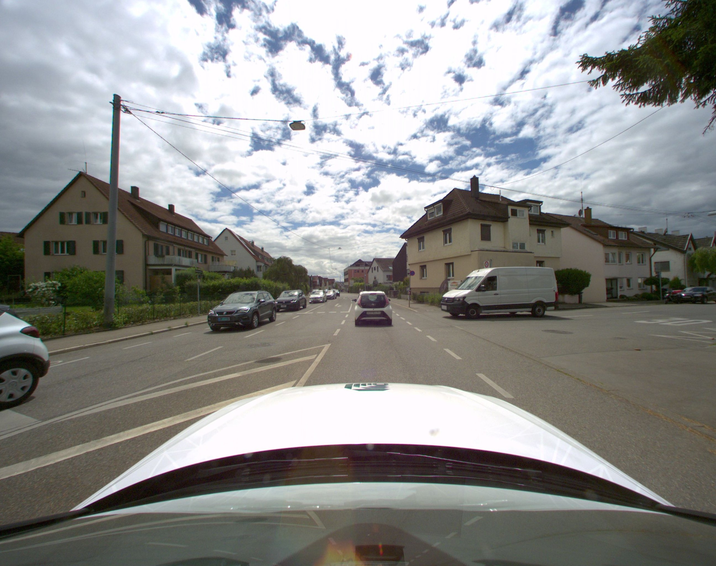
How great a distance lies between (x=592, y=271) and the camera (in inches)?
1104

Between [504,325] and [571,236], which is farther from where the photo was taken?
[571,236]

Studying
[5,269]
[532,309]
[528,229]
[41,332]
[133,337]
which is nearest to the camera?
[41,332]

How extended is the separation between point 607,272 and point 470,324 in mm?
26482

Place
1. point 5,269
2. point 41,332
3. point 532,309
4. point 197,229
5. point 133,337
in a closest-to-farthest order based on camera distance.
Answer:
1. point 41,332
2. point 133,337
3. point 532,309
4. point 5,269
5. point 197,229

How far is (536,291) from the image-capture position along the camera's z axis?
13.5 metres

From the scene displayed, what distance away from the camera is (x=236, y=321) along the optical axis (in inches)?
429

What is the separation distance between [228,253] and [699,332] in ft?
188

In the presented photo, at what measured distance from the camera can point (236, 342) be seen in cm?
768

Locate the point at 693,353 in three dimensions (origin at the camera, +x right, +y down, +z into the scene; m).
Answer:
(6.89, 1.49, 5.58)

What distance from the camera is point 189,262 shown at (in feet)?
95.2

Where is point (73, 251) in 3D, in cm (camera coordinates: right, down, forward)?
(-2711, -276, 2505)

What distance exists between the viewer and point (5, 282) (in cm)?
2503

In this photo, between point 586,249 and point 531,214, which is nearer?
point 531,214

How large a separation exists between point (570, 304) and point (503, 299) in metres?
13.0

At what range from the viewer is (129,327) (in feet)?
38.5

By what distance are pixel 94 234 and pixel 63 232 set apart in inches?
109

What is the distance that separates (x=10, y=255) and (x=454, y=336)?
3916 cm

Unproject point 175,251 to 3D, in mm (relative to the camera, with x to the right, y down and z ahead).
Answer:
(-21449, -3321, 30661)

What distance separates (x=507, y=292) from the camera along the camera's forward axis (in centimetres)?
1322

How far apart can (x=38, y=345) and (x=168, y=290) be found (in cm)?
2615

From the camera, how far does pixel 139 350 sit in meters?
7.02

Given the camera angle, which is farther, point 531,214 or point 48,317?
point 531,214
